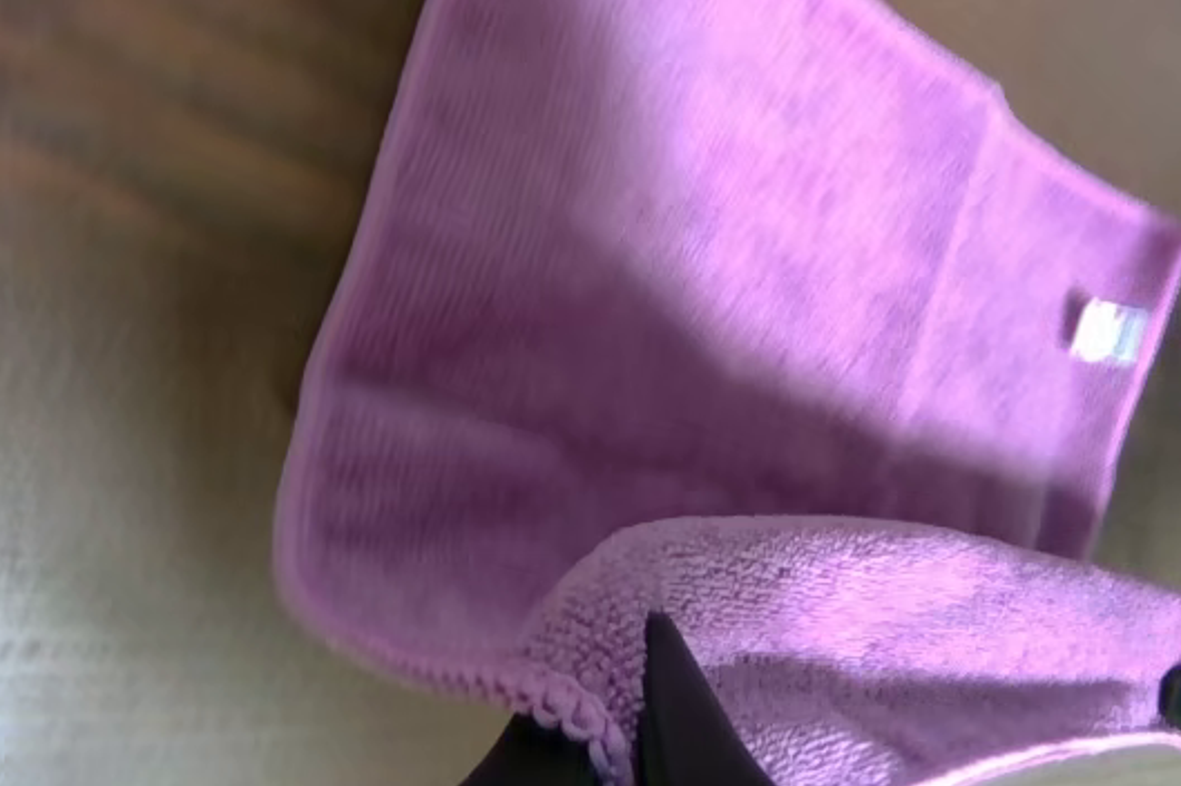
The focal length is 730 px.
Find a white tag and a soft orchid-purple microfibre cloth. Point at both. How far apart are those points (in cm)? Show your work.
White tag: pixel (1110, 324), depth ~ 30.9 cm
Soft orchid-purple microfibre cloth: pixel (733, 260), depth ~ 19.5 cm
Gap across the image ~ 18.1 cm
Depth gap = 30.9 - 19.5 = 11.4 cm
Straight-line distance = sqrt(gap across the image**2 + depth gap**2) = sqrt(18.1**2 + 11.4**2) = 21.4 cm
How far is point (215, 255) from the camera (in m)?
0.134
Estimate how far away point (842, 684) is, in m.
0.154
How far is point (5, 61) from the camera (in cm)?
11.6
